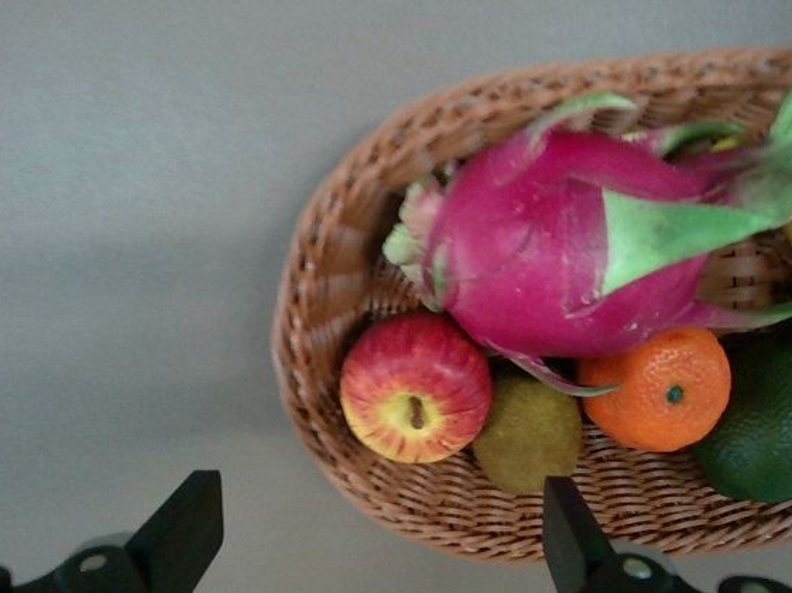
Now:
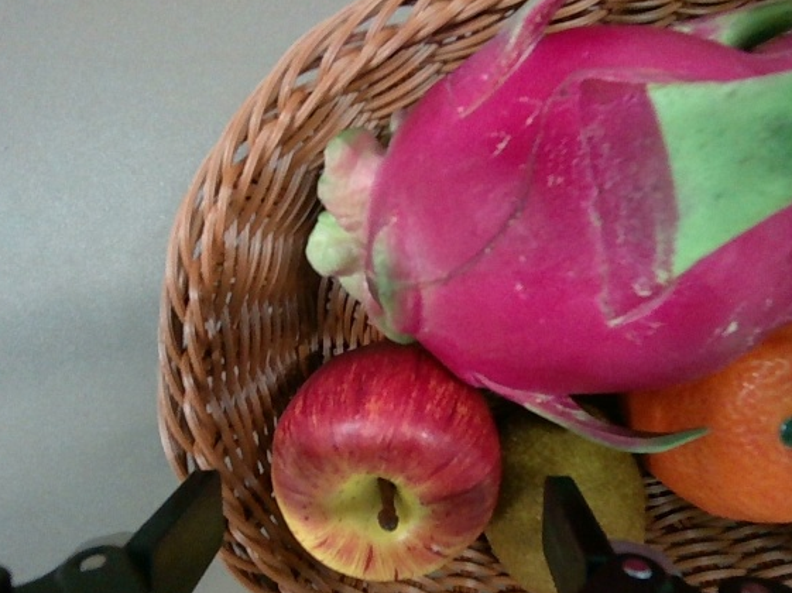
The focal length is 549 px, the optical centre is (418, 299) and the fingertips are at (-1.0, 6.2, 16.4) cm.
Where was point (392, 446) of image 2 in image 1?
[427, 376]
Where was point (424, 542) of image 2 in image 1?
[437, 439]
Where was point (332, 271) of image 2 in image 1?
[399, 262]
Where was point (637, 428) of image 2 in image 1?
[581, 382]
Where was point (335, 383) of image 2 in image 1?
[393, 333]
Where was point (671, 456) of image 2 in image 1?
[599, 402]
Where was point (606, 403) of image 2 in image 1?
[562, 364]
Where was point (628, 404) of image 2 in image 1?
[578, 367]
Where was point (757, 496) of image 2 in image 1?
[647, 431]
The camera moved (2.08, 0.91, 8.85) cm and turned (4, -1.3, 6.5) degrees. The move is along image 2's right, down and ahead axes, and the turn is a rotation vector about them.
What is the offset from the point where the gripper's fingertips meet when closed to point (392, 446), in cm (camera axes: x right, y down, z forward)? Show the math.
Match in image 1: (427, 376)
Lens distortion: small
Corrected for the turn = (427, 376) rotated by (-4, 1.3, -6.5) degrees = (451, 413)
Disparity in x = 451 - 392 = 59 px
Pixels from centre = 451 - 418 = 33 px
Depth = (focal length × move right - pixels from centre × move ahead) / disparity = (549 × 2.08 - 33 × 8.85) / 59 = (1141.92 - 292.05) / 59 = 849.87 / 59 = 14.4 cm
Right of the camera = (x - centre x) × depth / focal length = (392 - 418) × 14.4 / 549 = -0.7 cm
Down from the camera = (y - centre y) × depth / focal length = (446 - 299) × 14.4 / 549 = 3.9 cm
Offset = (right, down, depth) - fingertips = (-0.7, 3.9, 14.4) - (-1.0, 6.2, 16.4) = (0.3, -2.3, -2.0) cm
Between the fingers? no
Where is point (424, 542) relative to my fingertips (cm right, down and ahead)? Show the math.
Match in image 1: (437, 439)
Lens distortion: small
Corrected for the turn = (437, 439) rotated by (-4, 1.3, -6.5) degrees = (468, 477)
Disparity in y = 477 - 542 = -65 px
Pixels from centre = 477 - 299 = 178 px
Depth = (focal length × move down - pixels from centre × move ahead) / disparity = (549 × 0.91 - 178 × 8.85) / (-65) = (499.59 - 1575.3) / (-65) = -1075.71 / (-65) = 16.5 cm
Right of the camera = (x - centre x) × depth / focal length = (424 - 418) × 16.5 / 549 = 0.2 cm
Down from the camera = (y - centre y) × depth / focal length = (542 - 299) × 16.5 / 549 = 7.3 cm
Offset = (right, down, depth) - fingertips = (0.2, 7.3, 16.5) - (-1.0, 6.2, 16.4) = (1.2, 1.1, 0.1) cm
Between the fingers? maybe
